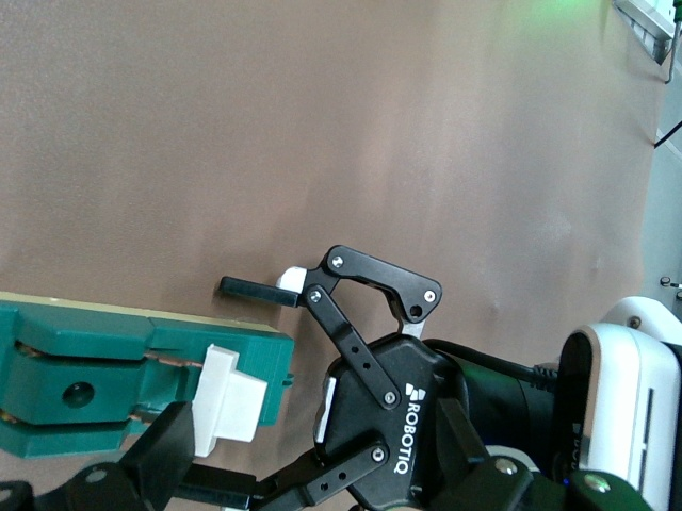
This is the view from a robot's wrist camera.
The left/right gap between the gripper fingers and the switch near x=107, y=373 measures 70 millimeters left.
